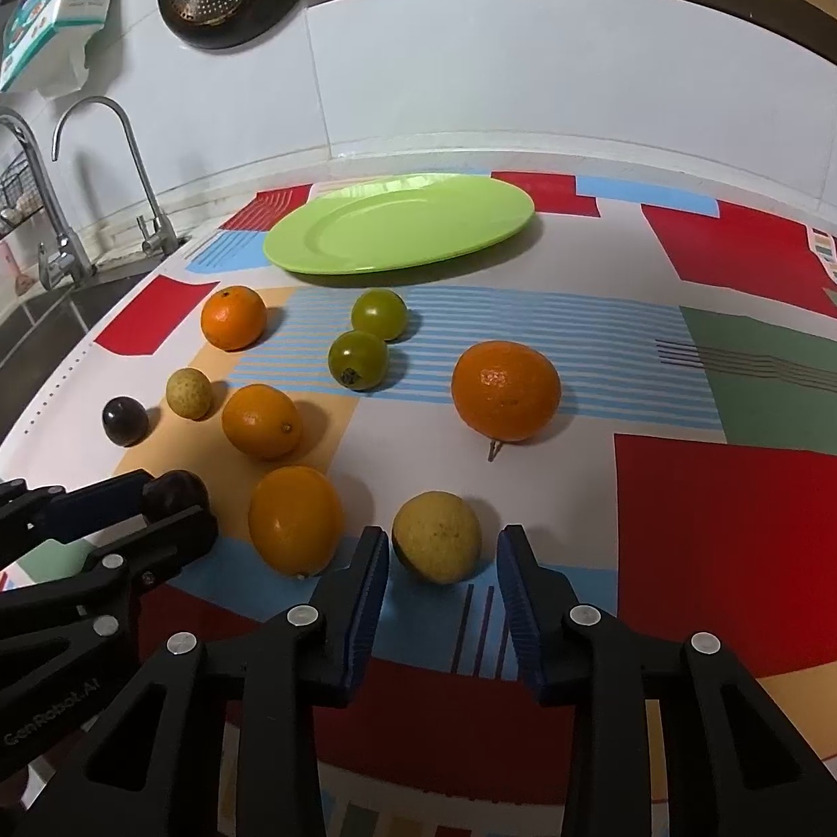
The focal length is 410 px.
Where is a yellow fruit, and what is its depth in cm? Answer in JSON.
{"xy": [436, 535], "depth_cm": 11.4}
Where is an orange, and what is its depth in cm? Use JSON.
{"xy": [296, 519], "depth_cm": 11.7}
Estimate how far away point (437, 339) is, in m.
0.209
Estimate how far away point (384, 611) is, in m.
0.122
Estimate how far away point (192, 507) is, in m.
0.127
